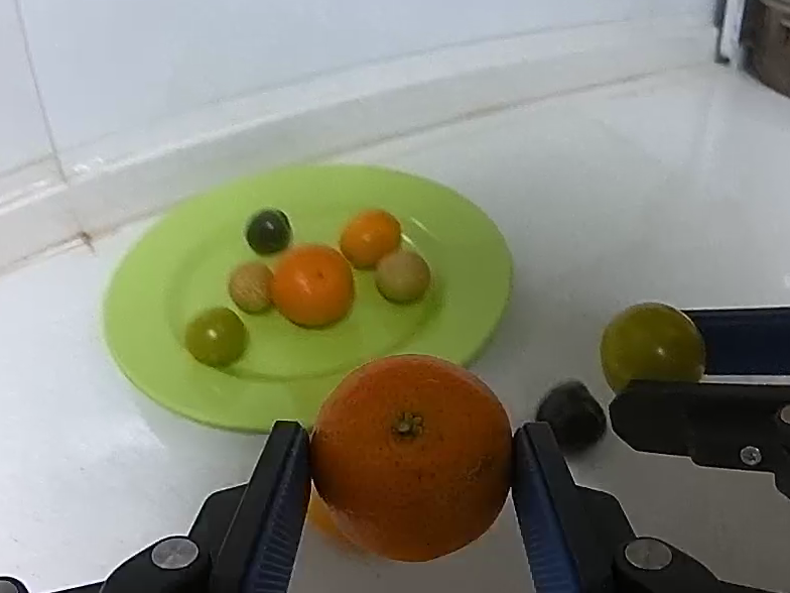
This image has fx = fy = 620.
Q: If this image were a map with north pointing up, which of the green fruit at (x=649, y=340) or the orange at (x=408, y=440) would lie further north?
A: The green fruit.
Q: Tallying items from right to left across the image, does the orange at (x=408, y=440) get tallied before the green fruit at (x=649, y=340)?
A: No.
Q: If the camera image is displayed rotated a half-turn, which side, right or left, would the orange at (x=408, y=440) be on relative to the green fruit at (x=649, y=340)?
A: Right.
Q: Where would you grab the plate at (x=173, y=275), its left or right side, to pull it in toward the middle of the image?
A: Right.
